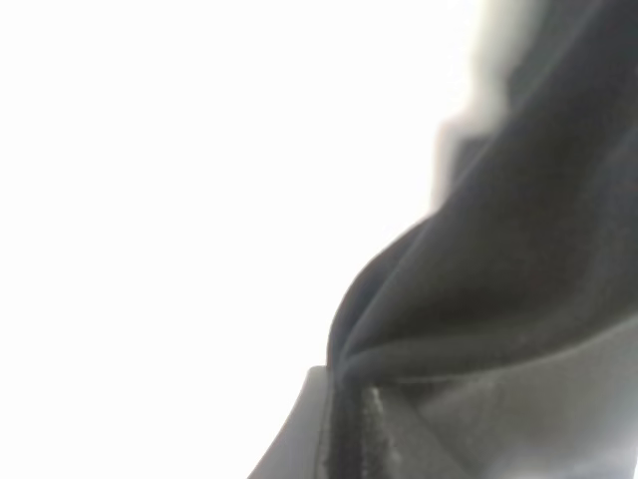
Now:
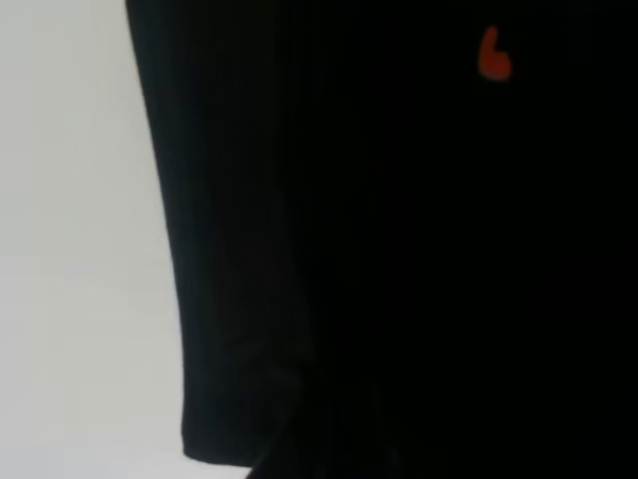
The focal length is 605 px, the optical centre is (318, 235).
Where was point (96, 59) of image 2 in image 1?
out of view
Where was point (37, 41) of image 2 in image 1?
out of view
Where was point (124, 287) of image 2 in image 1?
out of view
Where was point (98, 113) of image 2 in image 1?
out of view
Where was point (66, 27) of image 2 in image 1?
out of view
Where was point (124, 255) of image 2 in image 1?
out of view
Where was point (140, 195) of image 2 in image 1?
out of view
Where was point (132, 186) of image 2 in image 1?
out of view
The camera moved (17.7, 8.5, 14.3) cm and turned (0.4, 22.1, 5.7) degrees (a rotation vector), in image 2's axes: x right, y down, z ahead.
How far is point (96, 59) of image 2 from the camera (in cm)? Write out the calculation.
In image 1: out of view, so can't triangulate
Estimated depth ~ 15.4 cm
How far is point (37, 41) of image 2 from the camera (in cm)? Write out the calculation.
In image 1: out of view, so can't triangulate
Estimated depth ~ 15.8 cm
